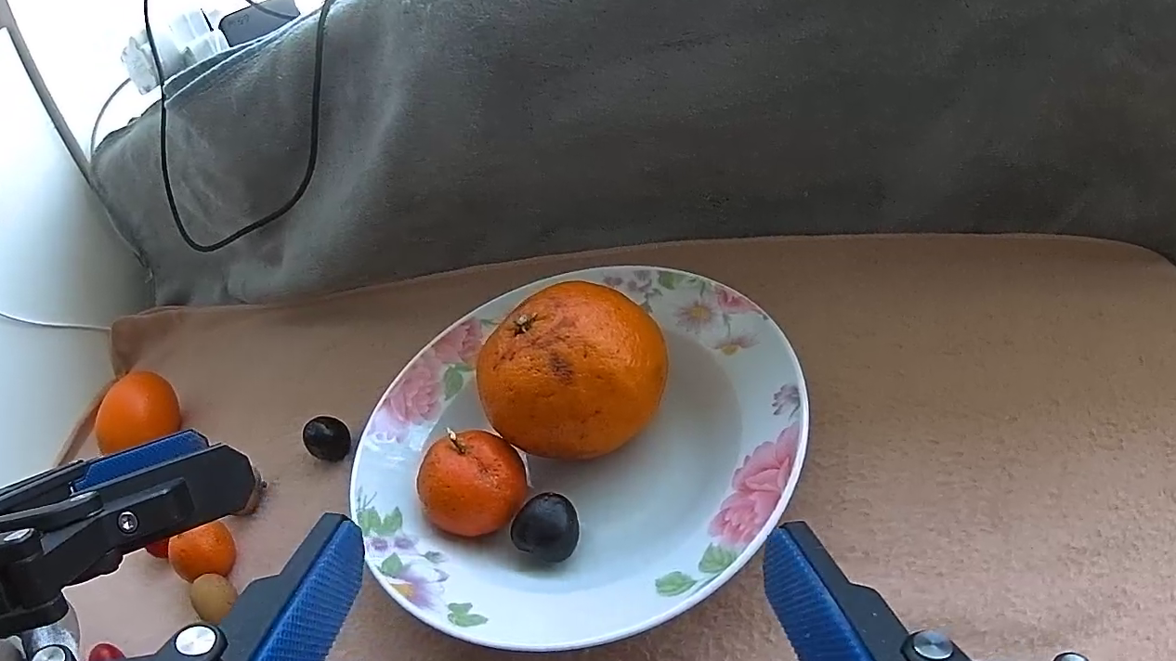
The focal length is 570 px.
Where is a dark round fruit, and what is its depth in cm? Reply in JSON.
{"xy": [547, 528], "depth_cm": 19.1}
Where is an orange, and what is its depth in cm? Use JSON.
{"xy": [573, 373], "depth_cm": 19.3}
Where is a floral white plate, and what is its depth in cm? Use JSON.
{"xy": [672, 511], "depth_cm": 19.4}
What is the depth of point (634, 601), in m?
0.158
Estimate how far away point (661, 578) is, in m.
0.163
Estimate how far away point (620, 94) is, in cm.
23.2
